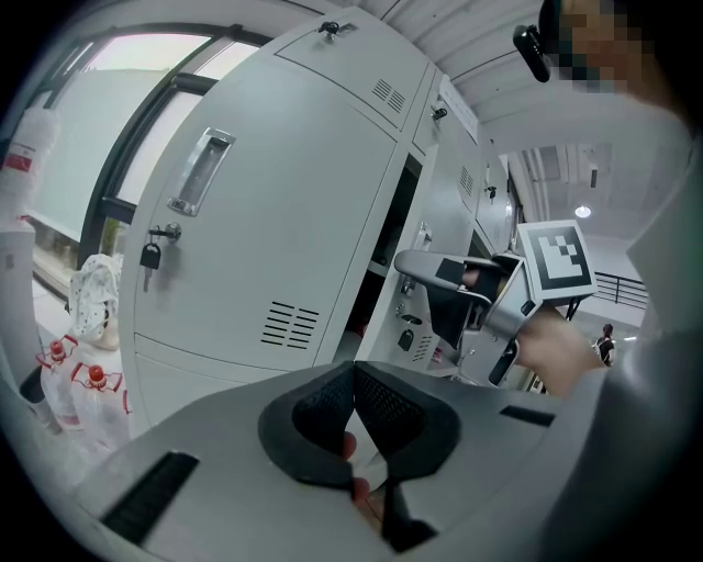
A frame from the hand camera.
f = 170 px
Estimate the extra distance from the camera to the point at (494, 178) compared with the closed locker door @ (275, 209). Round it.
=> 28 cm.
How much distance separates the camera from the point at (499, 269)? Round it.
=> Roughly 11 cm from the viewpoint.
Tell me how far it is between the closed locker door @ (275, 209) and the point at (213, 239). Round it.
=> Estimated: 8 cm.
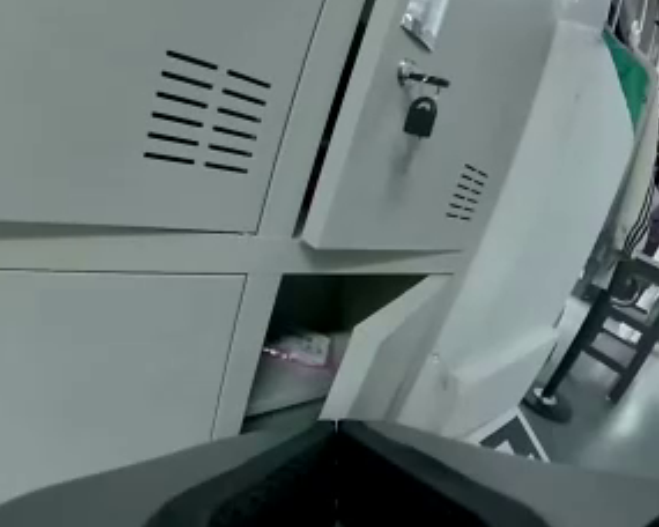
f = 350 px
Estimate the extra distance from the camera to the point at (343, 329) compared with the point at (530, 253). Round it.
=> 19 cm.
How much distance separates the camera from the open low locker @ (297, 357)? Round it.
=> Roughly 51 cm from the viewpoint.
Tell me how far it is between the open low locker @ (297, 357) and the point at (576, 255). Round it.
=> Estimated: 61 cm.
